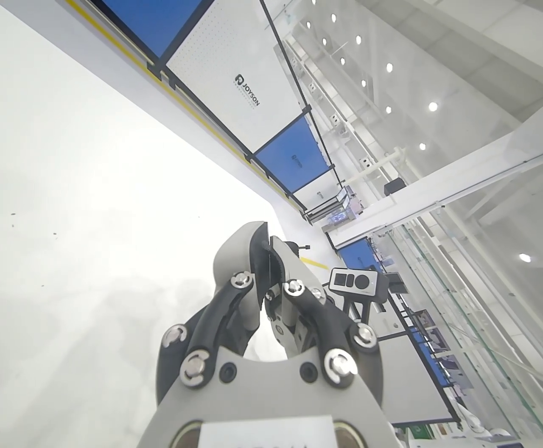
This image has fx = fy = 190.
1. How far is the point at x=69, y=410 from me, looking through this camera?
A) 0.28 meters B) 0.07 meters C) 0.56 meters D) 0.14 meters
D)
2. Assess if the point at x=401, y=32 is at a larger distance from the camera than the point at x=453, y=227.
A) Yes B) No
B)
3. Determine the distance from the point at x=401, y=32 to the point at x=463, y=93.
A) 2.12 meters B) 1.45 meters
B)
